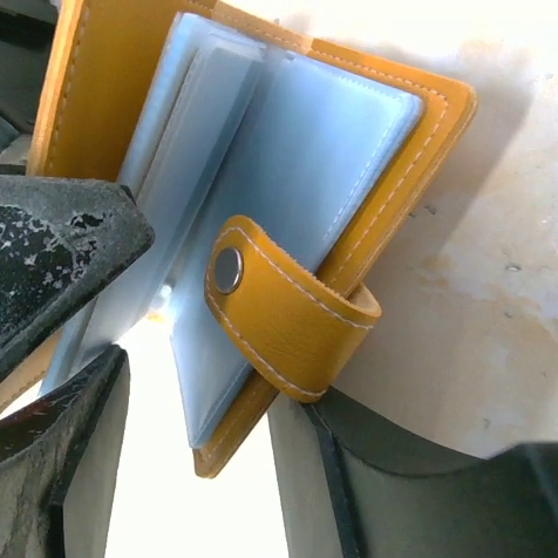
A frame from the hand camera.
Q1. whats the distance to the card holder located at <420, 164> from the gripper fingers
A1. 8.5 centimeters

